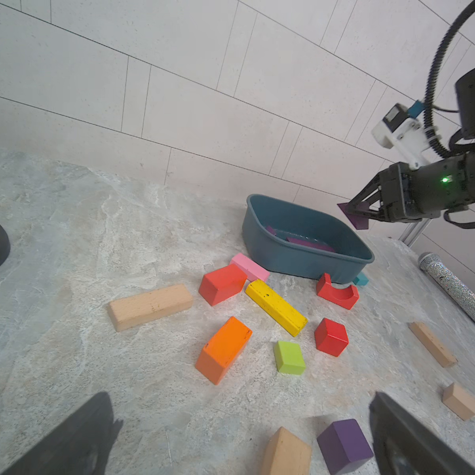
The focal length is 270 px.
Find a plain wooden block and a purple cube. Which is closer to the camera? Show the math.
Plain wooden block: at (132, 310), depth ≈ 28.7 cm
Purple cube: at (346, 451), depth ≈ 23.5 cm
Compare the depths: 23.5 < 28.7
Closer: purple cube
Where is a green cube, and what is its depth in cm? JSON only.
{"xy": [288, 355], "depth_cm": 31.7}
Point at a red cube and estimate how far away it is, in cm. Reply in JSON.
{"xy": [330, 333], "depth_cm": 35.4}
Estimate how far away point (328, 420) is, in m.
0.287
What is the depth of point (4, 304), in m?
0.259
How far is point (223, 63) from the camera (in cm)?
53.6
